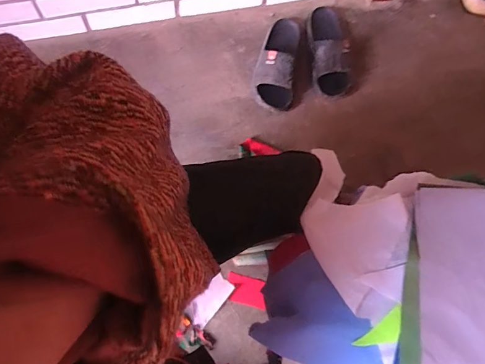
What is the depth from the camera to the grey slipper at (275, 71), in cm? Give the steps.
Opposite edges: (282, 18), (271, 109)
Physical size across the line of sight ≈ 24.3 cm
Size in pixels = √((282 − 271)² + (109 − 18)²) = 92 px
Focal length ≈ 360 px
Distance from the camera = focal length × physical size ÷ size in pixels = 360 × 24.3 ÷ 92 = 95.1 cm
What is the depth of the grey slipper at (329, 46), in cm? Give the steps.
Opposite edges: (325, 6), (334, 97)
Physical size across the line of sight ≈ 24.3 cm
Size in pixels = √((334 − 325)² + (97 − 6)²) = 91 px
Distance from the camera = focal length × physical size ÷ size in pixels = 360 × 24.3 ÷ 91 = 96.1 cm
